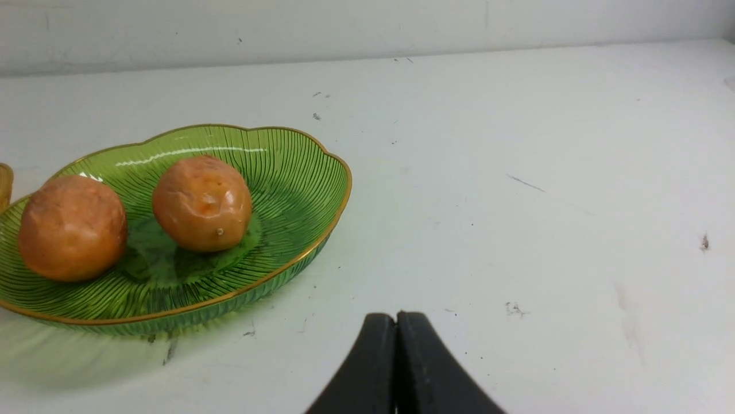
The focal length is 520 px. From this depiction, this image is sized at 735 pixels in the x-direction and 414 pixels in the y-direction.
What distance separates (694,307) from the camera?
0.323 metres

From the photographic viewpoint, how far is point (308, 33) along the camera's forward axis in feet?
2.452

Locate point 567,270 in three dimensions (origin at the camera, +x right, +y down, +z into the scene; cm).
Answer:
(12.9, 3.7, 35.5)

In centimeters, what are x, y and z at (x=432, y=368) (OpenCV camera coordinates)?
(0.9, 2.6, 8.9)

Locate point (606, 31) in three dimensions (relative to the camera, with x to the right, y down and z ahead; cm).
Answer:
(32.3, -26.2, 74.3)

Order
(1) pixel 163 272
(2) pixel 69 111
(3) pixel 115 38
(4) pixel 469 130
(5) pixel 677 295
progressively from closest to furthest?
(5) pixel 677 295 → (1) pixel 163 272 → (4) pixel 469 130 → (2) pixel 69 111 → (3) pixel 115 38

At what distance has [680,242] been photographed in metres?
0.375

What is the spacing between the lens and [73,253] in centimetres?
33.1

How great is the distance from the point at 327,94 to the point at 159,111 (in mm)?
203

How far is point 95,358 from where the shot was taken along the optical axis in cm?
31.1

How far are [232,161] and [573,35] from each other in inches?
21.19

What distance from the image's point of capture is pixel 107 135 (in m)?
0.581

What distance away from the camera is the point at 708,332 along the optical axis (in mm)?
306

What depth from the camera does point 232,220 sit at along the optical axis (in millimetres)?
364

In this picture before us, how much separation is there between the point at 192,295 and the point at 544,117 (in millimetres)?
401

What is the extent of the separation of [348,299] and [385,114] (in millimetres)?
300

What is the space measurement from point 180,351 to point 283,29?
0.555m

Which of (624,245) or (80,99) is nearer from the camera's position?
(624,245)

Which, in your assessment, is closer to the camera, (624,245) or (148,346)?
(148,346)

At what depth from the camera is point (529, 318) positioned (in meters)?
0.321

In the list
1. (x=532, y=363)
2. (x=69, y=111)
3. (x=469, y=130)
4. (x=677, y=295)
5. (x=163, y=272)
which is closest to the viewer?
(x=532, y=363)

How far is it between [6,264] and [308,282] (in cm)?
20.0
